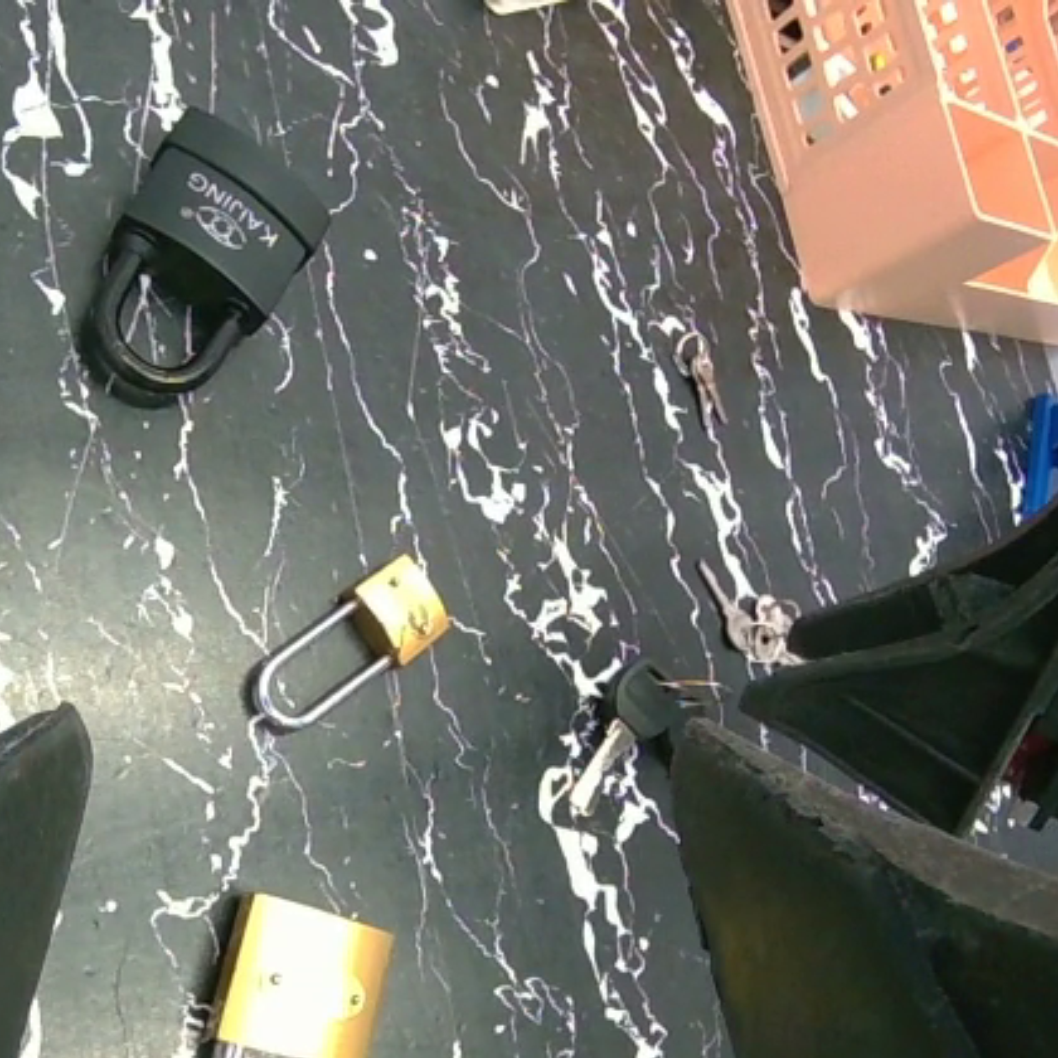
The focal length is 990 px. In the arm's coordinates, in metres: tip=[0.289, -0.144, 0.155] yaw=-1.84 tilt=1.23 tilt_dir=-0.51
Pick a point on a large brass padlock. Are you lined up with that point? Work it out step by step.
Large brass padlock: at (290, 1021)
Where the gripper would land if it went straight down: (82, 805)
Gap right in the image ≈ 0.057 m
Gap up in the image ≈ -0.056 m
Image right, in the arm's axes = (cos(yaw), sin(yaw)) = (cos(-1.84), sin(-1.84)) = (-0.266, -0.964)
Image up, in the arm's axes = (-sin(yaw), cos(yaw)) = (0.964, -0.266)
Move = gap right × image right + gap up × image up = 0.057 × (-0.266, -0.964) + (-0.056) × (0.964, -0.266) = (-0.069, -0.040) m
Target = tip + move = (0.289, -0.144) + (-0.069, -0.040) = (0.220, -0.184) m
Distance to move = √((-0.069)² + (-0.040)²) = 0.080 m
Lined up (within 0.02 m)? 0.080 ≥ 0.02, so no
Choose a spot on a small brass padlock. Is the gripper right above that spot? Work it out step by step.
Small brass padlock: at (353, 643)
Where the gripper would land if it went straight down: (82, 805)
Gap right in the image ≈ 0.084 m
Gap up in the image ≈ 0.056 m
Image right, in the arm's axes = (cos(yaw), sin(yaw)) = (cos(-1.84), sin(-1.84)) = (-0.266, -0.964)
Image up, in the arm's axes = (-sin(yaw), cos(yaw)) = (0.964, -0.266)
Move = gap right × image right + gap up × image up = 0.084 × (-0.266, -0.964) + 0.056 × (0.964, -0.266) = (0.032, -0.096) m
Target = tip + move = (0.289, -0.144) + (0.032, -0.096) = (0.321, -0.240) m
Distance to move = √(0.032² + (-0.096)²) = 0.101 m
Lined up (within 0.02 m)? 0.101 ≥ 0.02, so no
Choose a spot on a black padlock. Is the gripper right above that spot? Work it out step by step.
Black padlock: at (190, 253)
Where the gripper would land if it went straight down: (82, 805)
Gap right in the image ≈ 0.009 m
Gap up in the image ≈ 0.161 m
Image right, in the arm's axes = (cos(yaw), sin(yaw)) = (cos(-1.84), sin(-1.84)) = (-0.266, -0.964)
Image up, in the arm's axes = (-sin(yaw), cos(yaw)) = (0.964, -0.266)
Move = gap right × image right + gap up × image up = 0.009 × (-0.266, -0.964) + 0.161 × (0.964, -0.266) = (0.153, -0.052) m
Target = tip + move = (0.289, -0.144) + (0.153, -0.052) = (0.442, -0.196) m
Distance to move = √(0.153² + (-0.052)²) = 0.162 m
Lined up (within 0.02 m)? 0.162 ≥ 0.02, so no
